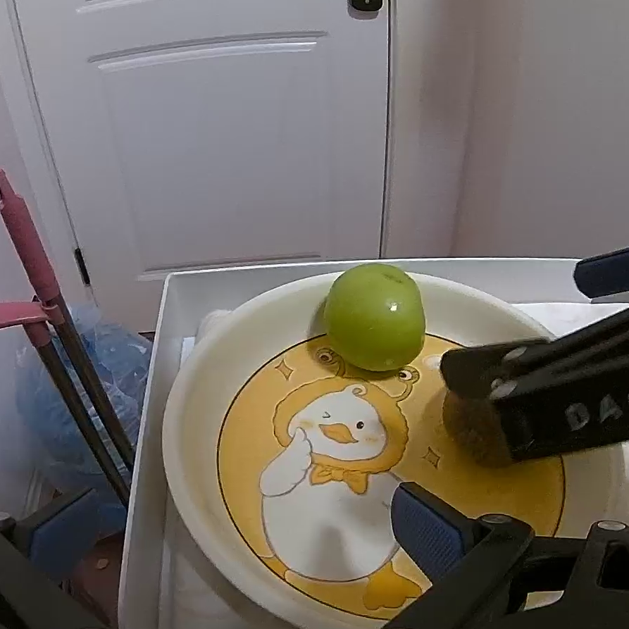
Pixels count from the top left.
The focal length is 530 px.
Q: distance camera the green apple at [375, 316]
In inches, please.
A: 9.2 inches
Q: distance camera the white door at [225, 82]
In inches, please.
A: 38.0 inches
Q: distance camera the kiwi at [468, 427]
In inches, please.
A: 8.6 inches
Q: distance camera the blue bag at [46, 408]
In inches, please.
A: 32.2 inches
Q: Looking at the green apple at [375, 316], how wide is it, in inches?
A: 2.0 inches
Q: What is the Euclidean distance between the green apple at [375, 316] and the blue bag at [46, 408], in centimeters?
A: 70.5 centimeters
